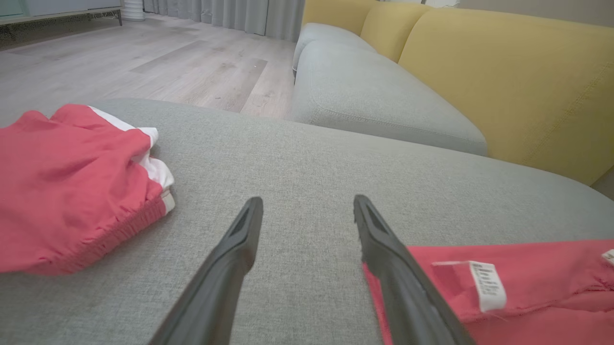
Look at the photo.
Q: In three-dimensional space, how far apart are pixel [48, 74] and pixel [395, 117]?
A: 68.8 inches
Q: What's the camera's distance to the yellow backrest seen at [504, 72]?
A: 28.0 inches
Q: distance camera pixel [108, 12]
A: 83.4 inches
Q: What's the camera's distance to pixel [409, 212]?
A: 10.0 inches
Q: Could you estimate how far pixel [395, 117] is from the camera?
A: 24.8 inches
Q: Pixel [115, 144] is further than pixel [325, 306] by how much?
A: 2.4 inches
